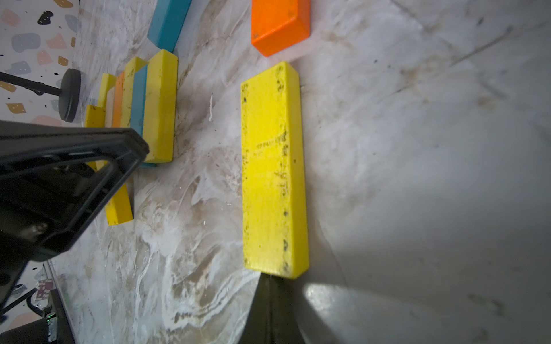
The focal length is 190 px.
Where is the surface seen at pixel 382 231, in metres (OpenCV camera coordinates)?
(0.042, 0.021, 0.073)

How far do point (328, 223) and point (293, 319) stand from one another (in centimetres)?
3.6

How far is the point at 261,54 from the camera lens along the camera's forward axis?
0.380ft

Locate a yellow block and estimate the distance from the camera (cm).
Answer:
(274, 167), 8.6 cm

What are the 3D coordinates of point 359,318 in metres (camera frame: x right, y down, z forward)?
(0.034, 0.054, 0.075)

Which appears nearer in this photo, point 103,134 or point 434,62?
point 434,62

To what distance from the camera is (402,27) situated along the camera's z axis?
74 millimetres

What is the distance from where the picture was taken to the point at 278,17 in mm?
91

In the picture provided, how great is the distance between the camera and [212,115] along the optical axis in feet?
0.459

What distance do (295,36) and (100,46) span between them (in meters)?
0.429

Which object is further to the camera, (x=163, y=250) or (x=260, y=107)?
(x=163, y=250)

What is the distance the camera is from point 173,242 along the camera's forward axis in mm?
157

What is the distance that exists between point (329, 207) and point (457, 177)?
1.69 inches

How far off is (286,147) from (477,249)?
0.226ft

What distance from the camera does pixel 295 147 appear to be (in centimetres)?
8.7

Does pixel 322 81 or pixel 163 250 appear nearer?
pixel 322 81

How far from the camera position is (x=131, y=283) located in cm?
19.8

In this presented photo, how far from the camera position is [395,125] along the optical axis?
0.073 m
